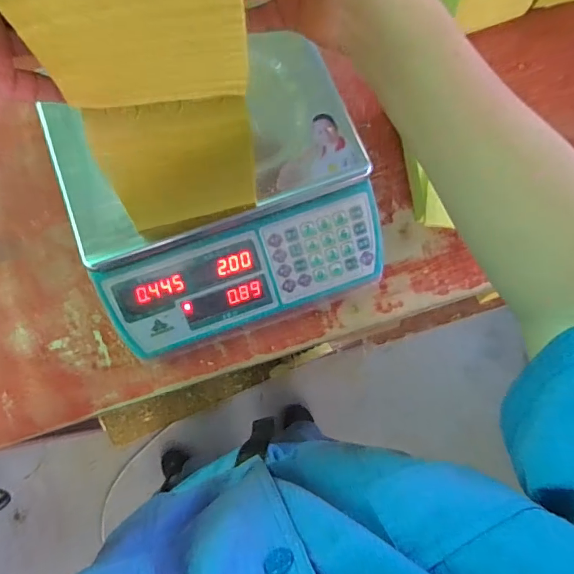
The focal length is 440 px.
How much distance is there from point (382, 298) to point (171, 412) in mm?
667

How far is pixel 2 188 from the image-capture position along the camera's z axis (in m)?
0.538

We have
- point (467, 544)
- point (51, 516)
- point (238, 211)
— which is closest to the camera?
point (467, 544)

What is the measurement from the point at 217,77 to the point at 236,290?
22.5cm

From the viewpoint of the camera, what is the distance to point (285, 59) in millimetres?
461

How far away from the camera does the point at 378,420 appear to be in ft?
4.398

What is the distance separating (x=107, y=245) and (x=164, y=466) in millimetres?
995

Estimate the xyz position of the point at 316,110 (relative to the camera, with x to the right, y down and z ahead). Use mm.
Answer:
(29, -179, 455)

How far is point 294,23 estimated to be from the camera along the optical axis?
1.054 ft

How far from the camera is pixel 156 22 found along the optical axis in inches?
9.39

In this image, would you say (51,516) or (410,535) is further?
(51,516)

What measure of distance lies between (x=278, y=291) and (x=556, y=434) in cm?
29.1

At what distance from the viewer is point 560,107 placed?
580 mm

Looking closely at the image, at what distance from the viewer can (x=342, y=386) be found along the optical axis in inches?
52.97

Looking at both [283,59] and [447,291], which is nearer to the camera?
[283,59]

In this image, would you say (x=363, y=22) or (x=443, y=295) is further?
(x=443, y=295)

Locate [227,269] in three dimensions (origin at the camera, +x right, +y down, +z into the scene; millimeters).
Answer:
(-63, -18, 456)

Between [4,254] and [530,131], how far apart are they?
1.806ft

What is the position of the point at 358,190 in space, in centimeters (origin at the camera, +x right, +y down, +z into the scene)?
(7.4, -9.8, 45.8)

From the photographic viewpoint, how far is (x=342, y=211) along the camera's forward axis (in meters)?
0.462

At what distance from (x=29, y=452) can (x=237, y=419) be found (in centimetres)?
60.7

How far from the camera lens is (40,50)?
240 mm

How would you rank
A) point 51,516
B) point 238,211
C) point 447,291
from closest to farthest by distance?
1. point 238,211
2. point 447,291
3. point 51,516
